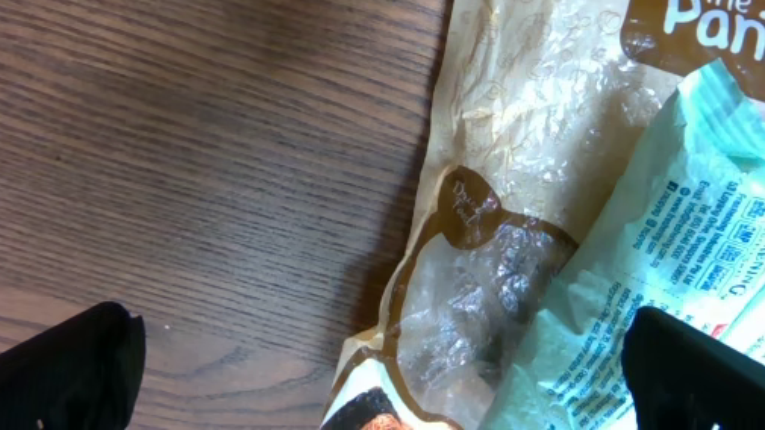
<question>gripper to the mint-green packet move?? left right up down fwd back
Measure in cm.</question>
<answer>6.7 right, 2.5 up, 0.7 forward</answer>
